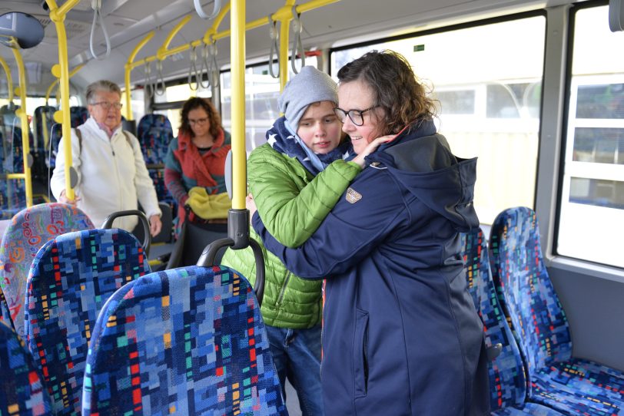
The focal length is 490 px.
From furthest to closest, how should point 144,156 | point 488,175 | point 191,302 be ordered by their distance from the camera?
point 144,156, point 488,175, point 191,302

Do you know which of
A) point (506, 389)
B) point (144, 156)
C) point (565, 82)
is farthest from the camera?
point (144, 156)

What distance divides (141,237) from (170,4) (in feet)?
6.09

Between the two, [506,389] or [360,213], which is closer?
[360,213]

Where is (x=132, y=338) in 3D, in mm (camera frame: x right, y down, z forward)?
(-362, 263, 995)

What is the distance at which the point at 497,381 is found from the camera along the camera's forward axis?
209 centimetres

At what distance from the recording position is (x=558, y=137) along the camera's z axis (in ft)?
8.68

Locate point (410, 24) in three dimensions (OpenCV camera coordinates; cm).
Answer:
(58, -108, 290)

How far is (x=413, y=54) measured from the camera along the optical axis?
129 inches

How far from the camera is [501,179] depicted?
3014mm

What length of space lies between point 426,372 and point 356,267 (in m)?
0.30

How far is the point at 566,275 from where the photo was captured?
9.09 ft

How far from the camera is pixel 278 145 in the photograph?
1.51 m

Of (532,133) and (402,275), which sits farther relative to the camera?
(532,133)

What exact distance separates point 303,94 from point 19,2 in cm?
331

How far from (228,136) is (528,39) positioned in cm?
209

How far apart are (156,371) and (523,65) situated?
2.59 m

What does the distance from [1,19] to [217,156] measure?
1.50 m

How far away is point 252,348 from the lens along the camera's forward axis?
119cm

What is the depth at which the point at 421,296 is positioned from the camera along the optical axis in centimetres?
117

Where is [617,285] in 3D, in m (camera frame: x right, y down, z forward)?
(1.60, 0.41, 2.58)

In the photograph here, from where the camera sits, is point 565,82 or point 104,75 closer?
point 565,82

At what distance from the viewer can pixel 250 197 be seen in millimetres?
1502
